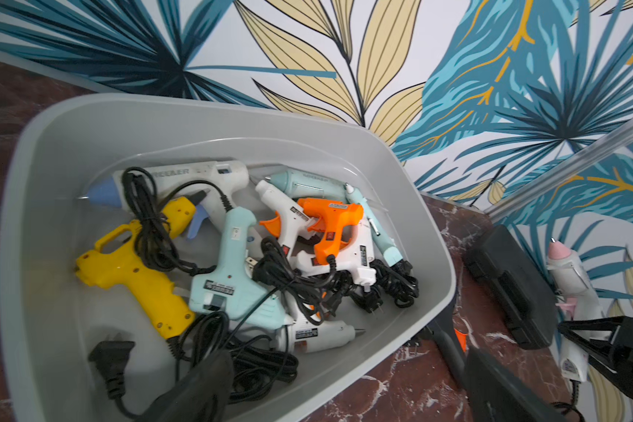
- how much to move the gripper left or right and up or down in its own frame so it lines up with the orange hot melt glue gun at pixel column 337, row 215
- The alignment correction needed for the orange hot melt glue gun at pixel column 337, row 215 in gripper coordinates is 0.014 m left and 0.059 m down.
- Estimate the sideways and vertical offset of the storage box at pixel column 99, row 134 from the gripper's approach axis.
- Aligning the claw with the storage box at pixel column 99, row 134 in the gripper's frame takes 0.245 m left and 0.049 m up.
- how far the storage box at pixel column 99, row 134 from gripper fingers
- About 0.314 m from the storage box at pixel column 99, row 134.
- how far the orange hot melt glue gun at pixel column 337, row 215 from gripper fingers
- About 0.248 m from the orange hot melt glue gun at pixel column 337, row 215.
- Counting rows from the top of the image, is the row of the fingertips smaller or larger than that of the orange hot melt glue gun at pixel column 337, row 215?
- The row number is larger for the fingertips.
